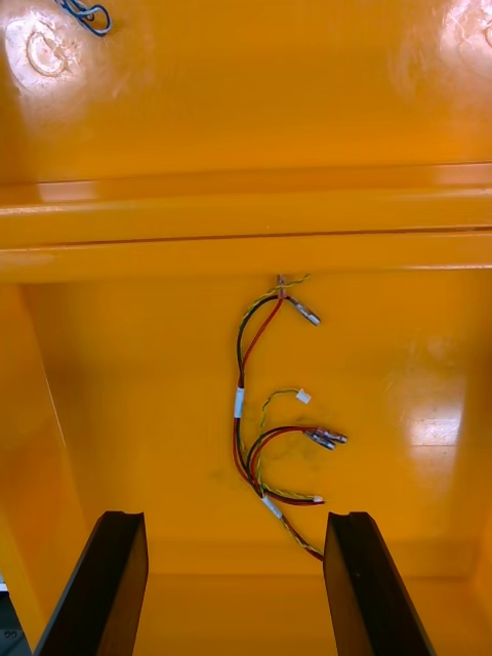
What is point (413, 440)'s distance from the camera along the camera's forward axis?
10.30 inches

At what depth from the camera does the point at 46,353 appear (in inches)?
9.73

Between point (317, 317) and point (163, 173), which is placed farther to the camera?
point (317, 317)

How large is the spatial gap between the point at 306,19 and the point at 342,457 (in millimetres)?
243

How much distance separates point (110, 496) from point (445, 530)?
0.247m

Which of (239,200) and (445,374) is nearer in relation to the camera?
(239,200)

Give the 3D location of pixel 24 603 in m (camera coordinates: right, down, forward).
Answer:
(-0.131, 0.169, 0.245)

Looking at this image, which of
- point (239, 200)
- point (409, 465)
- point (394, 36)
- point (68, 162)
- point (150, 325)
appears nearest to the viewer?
point (239, 200)

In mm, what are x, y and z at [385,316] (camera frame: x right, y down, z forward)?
(84, -7, 228)

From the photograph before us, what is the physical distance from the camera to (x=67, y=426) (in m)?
0.270

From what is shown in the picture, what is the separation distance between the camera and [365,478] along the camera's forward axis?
275 millimetres

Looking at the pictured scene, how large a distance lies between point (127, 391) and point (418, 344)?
0.178 metres

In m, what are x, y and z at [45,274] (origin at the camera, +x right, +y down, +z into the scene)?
(-0.076, -0.021, 0.159)

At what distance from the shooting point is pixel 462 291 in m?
0.221

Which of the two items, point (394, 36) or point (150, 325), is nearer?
point (394, 36)

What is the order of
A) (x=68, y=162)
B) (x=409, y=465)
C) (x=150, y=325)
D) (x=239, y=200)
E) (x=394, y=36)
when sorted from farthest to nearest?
(x=409, y=465), (x=150, y=325), (x=68, y=162), (x=394, y=36), (x=239, y=200)

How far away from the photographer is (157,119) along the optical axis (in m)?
0.192

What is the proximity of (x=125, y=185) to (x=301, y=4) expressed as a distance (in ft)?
0.356

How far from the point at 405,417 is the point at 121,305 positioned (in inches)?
7.38

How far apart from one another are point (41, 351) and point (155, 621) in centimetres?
21.7

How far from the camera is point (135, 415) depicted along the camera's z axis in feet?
0.862

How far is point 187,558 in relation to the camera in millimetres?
316

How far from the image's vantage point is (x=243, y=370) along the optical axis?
242 millimetres
